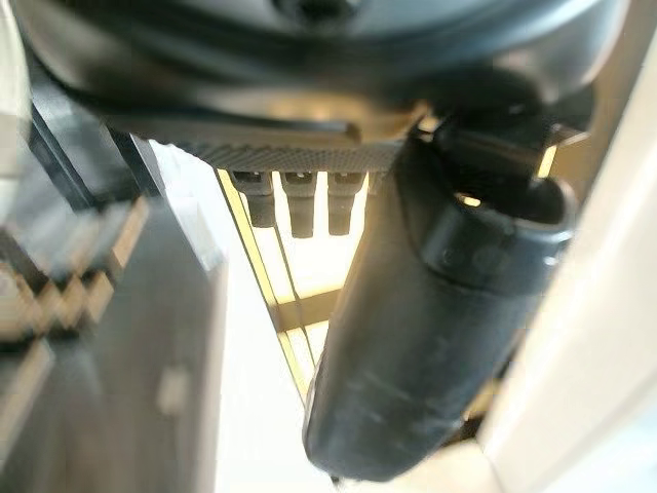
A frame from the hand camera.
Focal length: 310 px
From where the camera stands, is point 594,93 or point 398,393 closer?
point 594,93
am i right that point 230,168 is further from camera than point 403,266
yes
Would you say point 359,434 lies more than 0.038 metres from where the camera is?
yes
